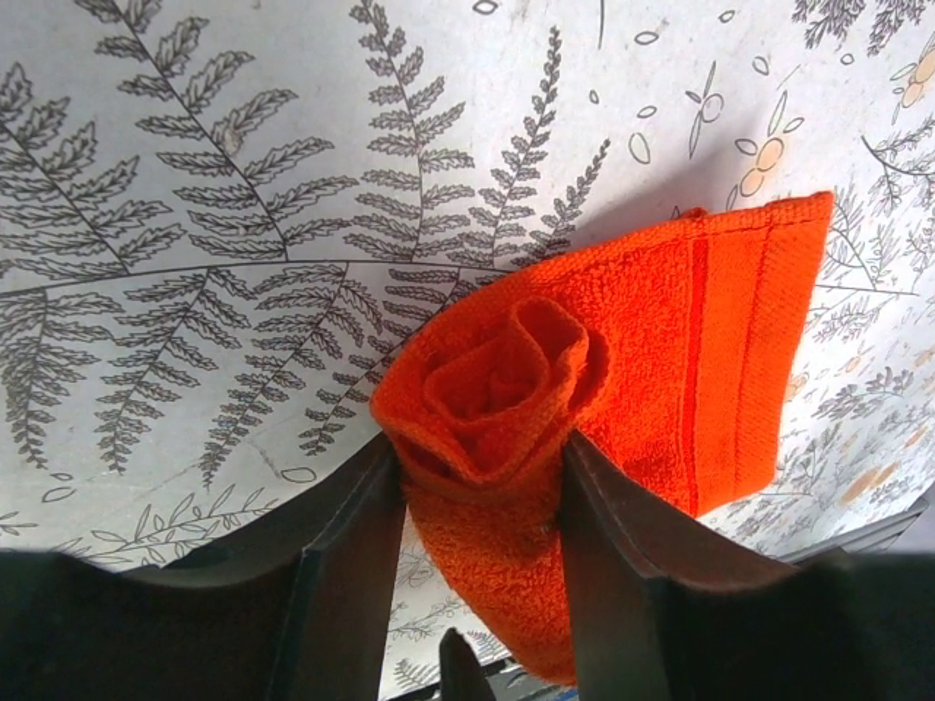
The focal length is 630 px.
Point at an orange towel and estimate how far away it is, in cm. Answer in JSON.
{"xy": [627, 342], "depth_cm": 15.9}
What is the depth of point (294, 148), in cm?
9.9
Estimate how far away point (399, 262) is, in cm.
12.3
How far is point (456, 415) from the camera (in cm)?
12.9
